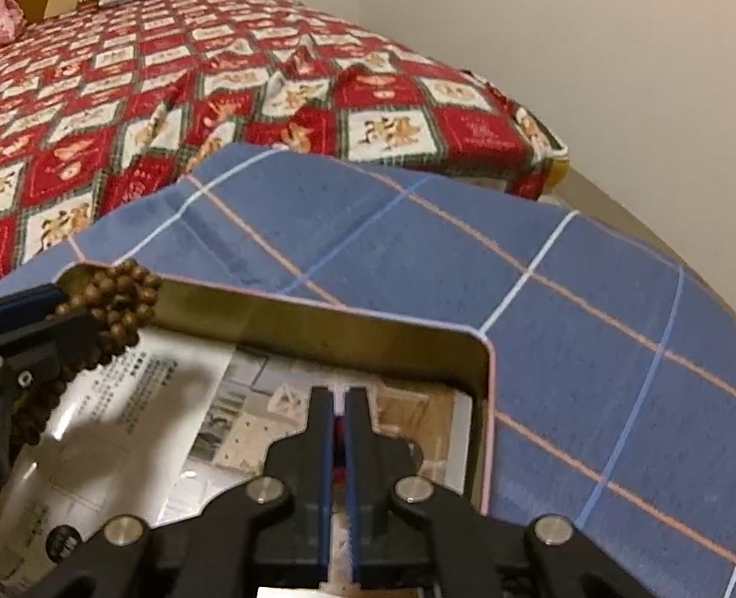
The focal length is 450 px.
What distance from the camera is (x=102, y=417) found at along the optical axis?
0.18m

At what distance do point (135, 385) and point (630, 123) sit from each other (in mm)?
1330

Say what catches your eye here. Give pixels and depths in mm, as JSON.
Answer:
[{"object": "tin", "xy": [317, 320], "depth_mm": 180}]

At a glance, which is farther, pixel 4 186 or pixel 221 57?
pixel 221 57

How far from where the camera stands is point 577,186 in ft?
4.36

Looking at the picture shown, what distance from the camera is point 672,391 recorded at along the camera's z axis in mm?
194

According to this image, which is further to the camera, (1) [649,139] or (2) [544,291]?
(1) [649,139]

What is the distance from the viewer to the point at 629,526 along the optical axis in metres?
0.15

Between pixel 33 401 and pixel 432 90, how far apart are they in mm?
464

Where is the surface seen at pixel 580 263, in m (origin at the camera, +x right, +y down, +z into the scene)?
(0.131, -0.021, 0.255)

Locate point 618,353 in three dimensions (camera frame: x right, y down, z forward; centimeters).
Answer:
(13.4, 2.9, 21.3)

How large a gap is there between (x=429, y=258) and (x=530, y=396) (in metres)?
0.10

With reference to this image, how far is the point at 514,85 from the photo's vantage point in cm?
139.5

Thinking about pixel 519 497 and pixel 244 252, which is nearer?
pixel 519 497

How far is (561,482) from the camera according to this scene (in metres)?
0.17

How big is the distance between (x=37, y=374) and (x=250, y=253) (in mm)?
149

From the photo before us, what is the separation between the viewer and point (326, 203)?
0.27 metres

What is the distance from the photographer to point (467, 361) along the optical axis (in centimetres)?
17.7
